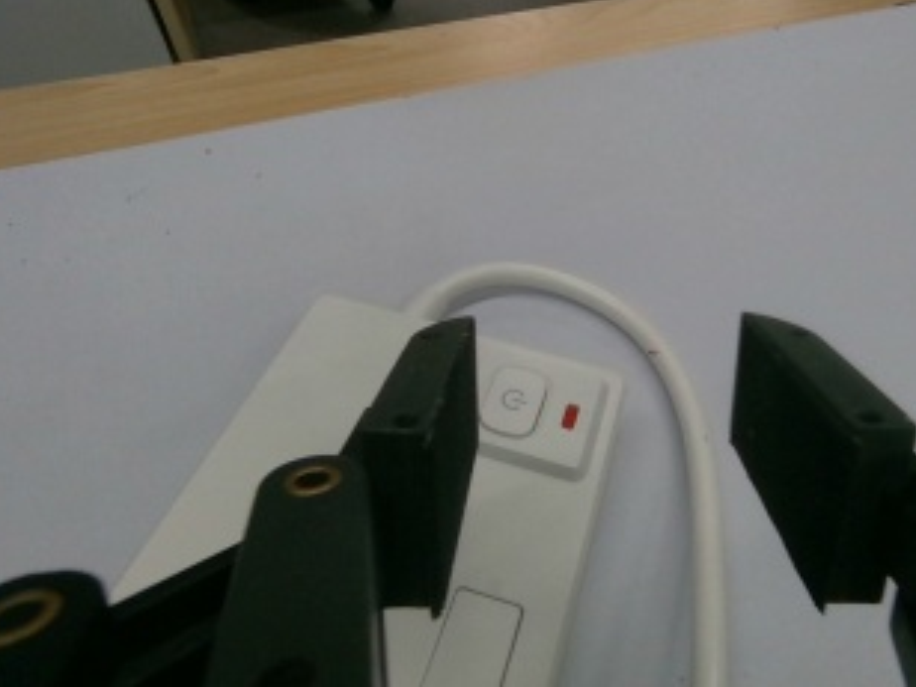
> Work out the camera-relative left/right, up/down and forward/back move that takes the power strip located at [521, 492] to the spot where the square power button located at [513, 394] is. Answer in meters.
0.003 m left; 0.020 m up; 0.013 m forward
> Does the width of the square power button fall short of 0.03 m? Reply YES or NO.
YES
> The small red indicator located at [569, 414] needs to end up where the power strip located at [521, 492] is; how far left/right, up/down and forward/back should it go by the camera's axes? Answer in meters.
0.011 m left; 0.016 m down; 0.011 m back
